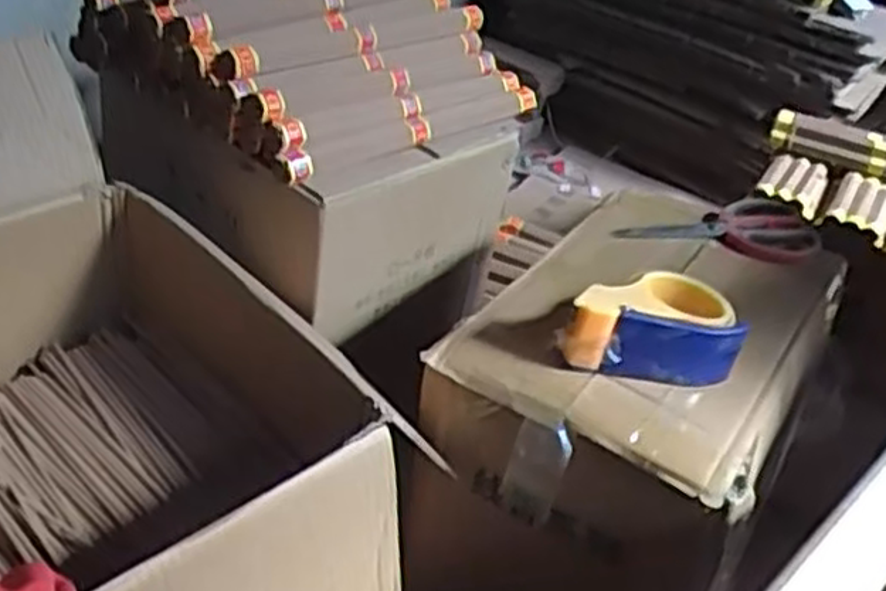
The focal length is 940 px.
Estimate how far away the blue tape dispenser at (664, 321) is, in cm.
81.0
